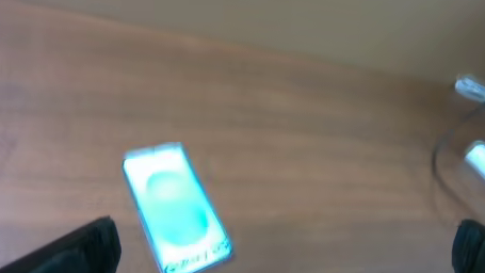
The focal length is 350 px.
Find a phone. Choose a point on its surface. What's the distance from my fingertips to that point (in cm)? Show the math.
Where the fingertips would meet: pixel (287, 235), depth: about 9.5 cm
Phone: pixel (188, 238), depth: about 33.5 cm
Ahead = object depth - fingertip depth = 33.5 - 9.5 = 24.0 cm
Right of the fingertips: about -9.9 cm
Down from the fingertips: about 8.8 cm
Straight-line distance = sqrt(ahead^2 + right^2 + down^2) = sqrt(24.0^2 + (-9.9)^2 + 8.8^2) = 27.4 cm
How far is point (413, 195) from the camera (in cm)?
51.9
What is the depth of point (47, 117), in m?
0.386
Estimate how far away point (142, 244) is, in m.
0.322
